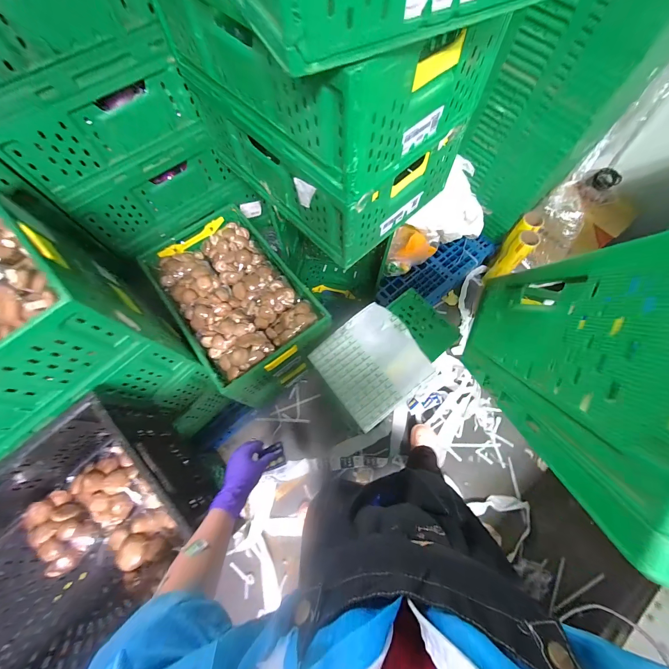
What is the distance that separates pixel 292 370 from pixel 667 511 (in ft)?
3.058

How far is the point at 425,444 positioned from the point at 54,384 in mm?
1141

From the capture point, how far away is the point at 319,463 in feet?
3.945

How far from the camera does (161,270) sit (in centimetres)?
99.8

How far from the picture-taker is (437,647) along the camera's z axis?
0.179 metres

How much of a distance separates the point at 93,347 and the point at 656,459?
2.460ft

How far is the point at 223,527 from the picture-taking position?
0.441m

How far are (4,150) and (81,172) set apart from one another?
0.439 ft

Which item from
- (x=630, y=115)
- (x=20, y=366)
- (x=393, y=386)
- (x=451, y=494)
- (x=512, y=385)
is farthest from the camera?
(x=630, y=115)

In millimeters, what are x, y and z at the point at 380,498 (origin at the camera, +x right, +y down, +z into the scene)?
(91, 325, 571)

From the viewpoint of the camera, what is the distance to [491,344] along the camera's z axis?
526 mm

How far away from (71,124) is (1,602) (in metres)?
1.084

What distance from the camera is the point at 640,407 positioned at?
0.651 feet

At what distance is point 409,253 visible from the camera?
4.100 feet

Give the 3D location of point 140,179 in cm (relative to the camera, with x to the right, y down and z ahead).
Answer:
(-56.5, -45.1, 83.8)

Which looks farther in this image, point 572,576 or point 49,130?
point 572,576

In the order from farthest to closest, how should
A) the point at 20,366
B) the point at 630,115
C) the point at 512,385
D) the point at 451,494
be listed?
the point at 630,115, the point at 451,494, the point at 20,366, the point at 512,385

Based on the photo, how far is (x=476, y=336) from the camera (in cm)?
62.2

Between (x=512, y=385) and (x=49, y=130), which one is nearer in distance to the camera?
(x=512, y=385)

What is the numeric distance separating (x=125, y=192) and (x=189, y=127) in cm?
26.2

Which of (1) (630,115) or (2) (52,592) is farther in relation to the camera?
(1) (630,115)

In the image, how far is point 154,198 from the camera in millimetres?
901

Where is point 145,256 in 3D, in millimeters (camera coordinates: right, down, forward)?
(-657, -271, 1004)
